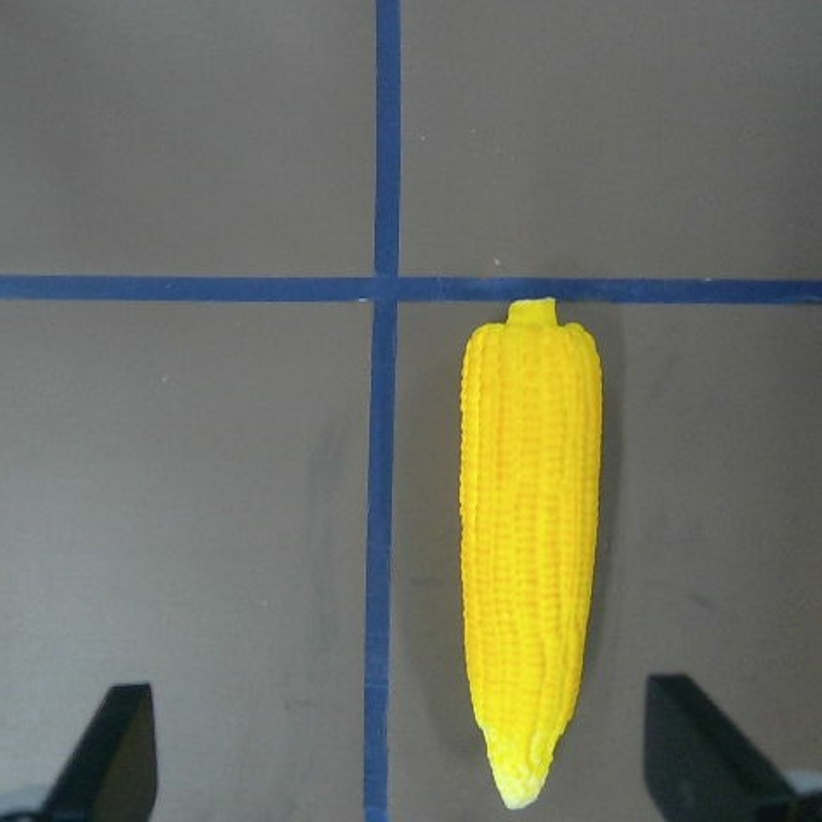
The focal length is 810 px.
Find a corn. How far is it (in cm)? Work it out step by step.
Position in the image: (529, 370)
Opposite edges: (462, 552), (594, 554)
Apparent size = √((594 - 462)² + (554 - 552)²) = 132 px
True size ≈ 4.6 cm
Distance = focal length × true size / apparent size = 810 × 4.6 / 132 = 28.2 cm
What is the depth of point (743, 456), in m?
0.319
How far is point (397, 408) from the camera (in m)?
0.325
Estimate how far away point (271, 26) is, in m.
0.325
